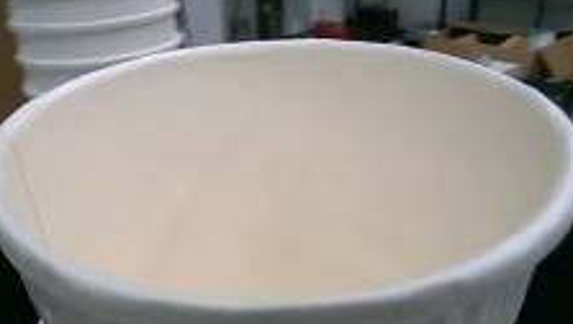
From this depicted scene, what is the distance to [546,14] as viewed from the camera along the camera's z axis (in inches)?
120.75

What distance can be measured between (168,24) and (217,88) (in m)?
0.165

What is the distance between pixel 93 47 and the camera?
233 mm

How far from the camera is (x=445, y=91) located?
0.307 feet

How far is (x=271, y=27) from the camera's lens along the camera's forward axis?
10.722 ft

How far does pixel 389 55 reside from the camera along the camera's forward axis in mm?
99

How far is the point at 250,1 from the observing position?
310.3 centimetres

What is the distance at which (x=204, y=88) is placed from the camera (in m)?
0.101

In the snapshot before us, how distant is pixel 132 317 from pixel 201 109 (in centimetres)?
5.8

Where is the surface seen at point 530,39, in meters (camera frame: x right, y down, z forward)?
(0.994, -0.497, 2.527)

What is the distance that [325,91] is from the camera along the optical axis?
4.05 inches

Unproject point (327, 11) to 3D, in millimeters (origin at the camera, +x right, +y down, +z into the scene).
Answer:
(204, -804, 3155)

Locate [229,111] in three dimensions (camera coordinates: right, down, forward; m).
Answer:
(-0.011, -0.009, 0.102)

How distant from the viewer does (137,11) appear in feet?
0.782
